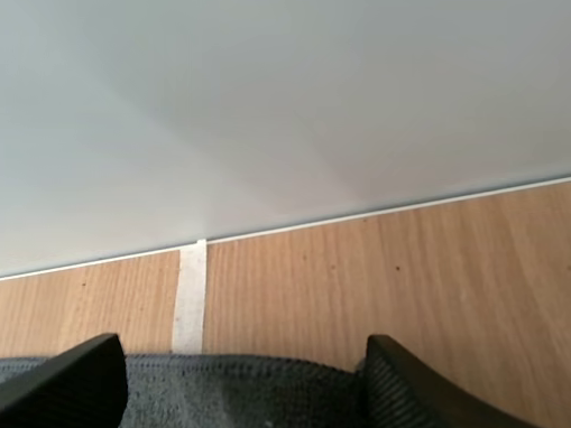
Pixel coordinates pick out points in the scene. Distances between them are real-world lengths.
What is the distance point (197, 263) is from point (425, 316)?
3.07 inches

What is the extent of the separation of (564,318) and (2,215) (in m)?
0.168

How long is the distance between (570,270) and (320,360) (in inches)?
2.76

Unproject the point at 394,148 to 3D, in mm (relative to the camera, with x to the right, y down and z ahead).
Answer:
(28, -17, 113)

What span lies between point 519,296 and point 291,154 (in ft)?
0.231

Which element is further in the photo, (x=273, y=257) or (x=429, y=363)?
(x=273, y=257)

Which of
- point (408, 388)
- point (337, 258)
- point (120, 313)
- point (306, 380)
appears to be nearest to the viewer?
point (408, 388)

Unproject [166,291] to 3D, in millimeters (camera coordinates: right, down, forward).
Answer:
(-42, 27, 152)

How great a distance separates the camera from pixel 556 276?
0.357ft

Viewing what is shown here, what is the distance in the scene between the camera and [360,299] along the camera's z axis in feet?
0.410

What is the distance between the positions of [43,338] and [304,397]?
0.375ft

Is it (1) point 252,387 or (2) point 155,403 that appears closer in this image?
(1) point 252,387

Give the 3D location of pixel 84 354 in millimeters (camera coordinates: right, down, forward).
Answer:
(-45, 32, 97)

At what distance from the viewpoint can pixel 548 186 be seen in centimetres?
11.8

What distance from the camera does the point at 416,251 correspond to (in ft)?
0.410

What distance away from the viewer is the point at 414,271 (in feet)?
0.403

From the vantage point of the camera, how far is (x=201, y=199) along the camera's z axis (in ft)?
0.438

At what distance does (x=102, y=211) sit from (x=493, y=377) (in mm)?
123

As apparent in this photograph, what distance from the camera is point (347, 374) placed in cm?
11.2

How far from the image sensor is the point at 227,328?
0.137m

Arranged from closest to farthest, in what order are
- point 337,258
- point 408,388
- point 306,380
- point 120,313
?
point 408,388 → point 306,380 → point 337,258 → point 120,313

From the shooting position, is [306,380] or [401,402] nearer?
[401,402]

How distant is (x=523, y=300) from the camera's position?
0.109 meters
